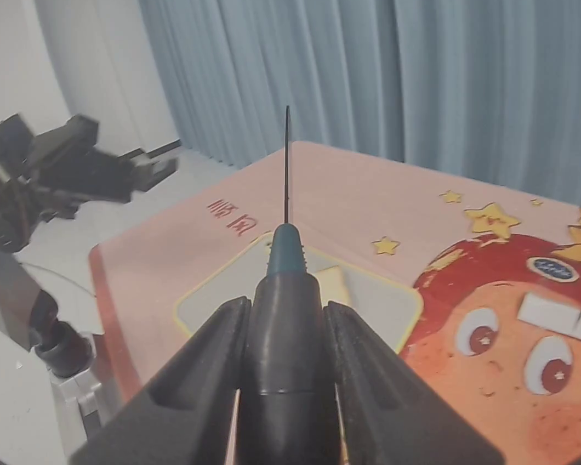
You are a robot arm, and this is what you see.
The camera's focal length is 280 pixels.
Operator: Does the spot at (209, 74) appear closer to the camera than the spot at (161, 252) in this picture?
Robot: No.
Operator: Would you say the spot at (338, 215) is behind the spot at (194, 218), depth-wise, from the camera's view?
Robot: No.
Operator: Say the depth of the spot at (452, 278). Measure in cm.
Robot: 32.2 centimetres.
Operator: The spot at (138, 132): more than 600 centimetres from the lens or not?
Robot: No.
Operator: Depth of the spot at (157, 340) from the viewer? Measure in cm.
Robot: 33.8 centimetres.
